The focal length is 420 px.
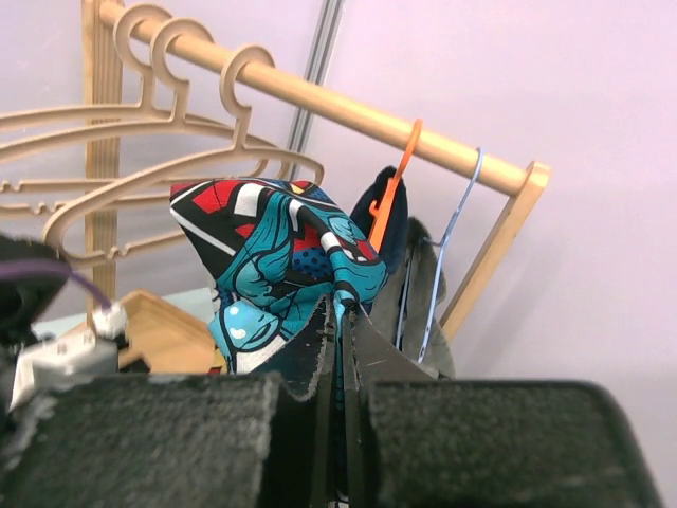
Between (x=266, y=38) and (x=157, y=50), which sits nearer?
(x=157, y=50)

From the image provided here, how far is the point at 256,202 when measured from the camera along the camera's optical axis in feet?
0.48

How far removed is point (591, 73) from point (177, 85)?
1.679ft

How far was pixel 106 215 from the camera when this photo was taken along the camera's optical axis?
59.2cm

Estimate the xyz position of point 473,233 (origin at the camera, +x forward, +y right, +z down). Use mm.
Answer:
(653, 207, -29)

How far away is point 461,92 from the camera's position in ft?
2.14

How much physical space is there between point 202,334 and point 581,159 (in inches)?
28.13

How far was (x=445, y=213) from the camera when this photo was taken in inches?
27.46

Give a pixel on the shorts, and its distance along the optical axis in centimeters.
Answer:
(287, 255), 14.6 centimeters

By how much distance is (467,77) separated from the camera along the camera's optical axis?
0.64m

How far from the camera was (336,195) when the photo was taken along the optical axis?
88.3cm

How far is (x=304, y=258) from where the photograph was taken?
146mm

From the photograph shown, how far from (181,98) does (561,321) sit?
586 millimetres

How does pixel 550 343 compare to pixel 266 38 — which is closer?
pixel 550 343

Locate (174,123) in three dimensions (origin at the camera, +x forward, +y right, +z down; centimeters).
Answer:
(49.1, -20.2, -15.3)

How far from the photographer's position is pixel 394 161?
0.76m

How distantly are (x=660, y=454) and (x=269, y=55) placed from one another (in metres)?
0.68

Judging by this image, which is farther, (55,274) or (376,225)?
(376,225)
